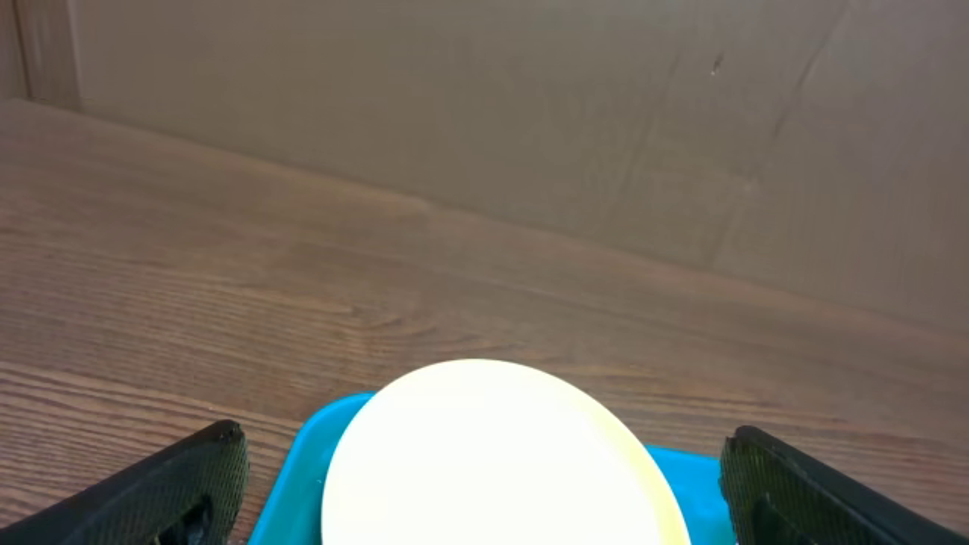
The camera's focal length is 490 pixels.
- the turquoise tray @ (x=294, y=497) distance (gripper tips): 194 mm
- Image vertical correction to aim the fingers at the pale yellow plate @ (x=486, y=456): down
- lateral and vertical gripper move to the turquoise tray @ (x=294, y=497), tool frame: 96 mm left / 136 mm down
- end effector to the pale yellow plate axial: 142 mm
